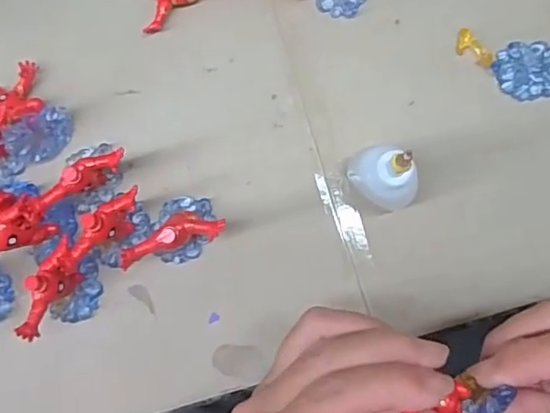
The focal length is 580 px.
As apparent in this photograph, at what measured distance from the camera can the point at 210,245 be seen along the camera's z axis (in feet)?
1.032

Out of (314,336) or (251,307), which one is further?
(251,307)

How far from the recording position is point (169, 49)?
12.71 inches

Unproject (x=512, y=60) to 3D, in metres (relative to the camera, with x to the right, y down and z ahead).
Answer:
(0.125, -0.077, 0.305)

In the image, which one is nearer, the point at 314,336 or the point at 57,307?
the point at 314,336

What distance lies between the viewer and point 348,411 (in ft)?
0.665

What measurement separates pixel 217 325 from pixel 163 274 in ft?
0.130

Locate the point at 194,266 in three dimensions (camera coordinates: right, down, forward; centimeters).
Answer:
(-4.3, 3.2, 31.4)

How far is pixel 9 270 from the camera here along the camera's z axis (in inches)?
12.70

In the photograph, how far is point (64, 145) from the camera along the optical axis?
0.321 m

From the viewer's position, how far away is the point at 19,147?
30.2 centimetres

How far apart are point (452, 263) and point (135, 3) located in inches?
8.82

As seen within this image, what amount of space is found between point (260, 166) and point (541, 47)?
0.161 meters

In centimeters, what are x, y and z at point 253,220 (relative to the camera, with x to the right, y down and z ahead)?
(-1.2, 0.7, 31.5)

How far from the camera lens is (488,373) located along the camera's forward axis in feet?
0.731

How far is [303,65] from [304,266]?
0.109 m

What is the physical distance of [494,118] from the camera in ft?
1.007

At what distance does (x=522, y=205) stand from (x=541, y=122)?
0.149 feet

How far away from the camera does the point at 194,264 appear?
314 mm

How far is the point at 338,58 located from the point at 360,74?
1.5 cm

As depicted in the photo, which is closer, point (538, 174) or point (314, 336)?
point (314, 336)
